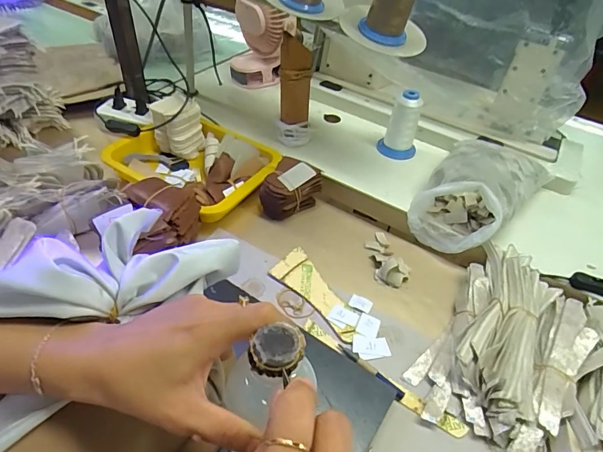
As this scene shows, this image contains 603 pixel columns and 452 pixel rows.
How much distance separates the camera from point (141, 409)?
0.770 feet

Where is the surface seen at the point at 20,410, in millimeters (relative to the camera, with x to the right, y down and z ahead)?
(-183, 120, 263)

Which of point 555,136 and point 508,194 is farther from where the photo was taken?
point 555,136

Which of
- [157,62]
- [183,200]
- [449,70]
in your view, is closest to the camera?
[183,200]

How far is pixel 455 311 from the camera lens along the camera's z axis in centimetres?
52.8

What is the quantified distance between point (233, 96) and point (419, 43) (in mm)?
405

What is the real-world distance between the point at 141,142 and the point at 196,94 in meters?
0.18

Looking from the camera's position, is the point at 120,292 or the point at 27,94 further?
the point at 27,94

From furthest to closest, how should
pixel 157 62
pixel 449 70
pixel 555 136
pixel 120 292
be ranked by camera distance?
pixel 449 70 > pixel 157 62 > pixel 555 136 > pixel 120 292

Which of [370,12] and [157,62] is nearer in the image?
[370,12]

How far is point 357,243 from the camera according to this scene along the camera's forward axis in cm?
61.1

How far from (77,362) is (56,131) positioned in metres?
0.67

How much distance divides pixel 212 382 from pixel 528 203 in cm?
58.7

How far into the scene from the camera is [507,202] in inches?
21.91

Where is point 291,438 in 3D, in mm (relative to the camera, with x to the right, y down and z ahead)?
(-4, 90, 171)

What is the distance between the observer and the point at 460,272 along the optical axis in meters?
0.59

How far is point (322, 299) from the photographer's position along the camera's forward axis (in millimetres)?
528

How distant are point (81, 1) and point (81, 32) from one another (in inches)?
3.73

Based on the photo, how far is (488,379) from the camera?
0.43 m

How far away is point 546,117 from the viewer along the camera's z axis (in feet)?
2.47

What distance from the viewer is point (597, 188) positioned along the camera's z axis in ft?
2.34

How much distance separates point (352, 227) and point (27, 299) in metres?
0.45

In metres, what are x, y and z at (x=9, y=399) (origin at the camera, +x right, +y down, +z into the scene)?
(-0.195, 0.116, 0.271)
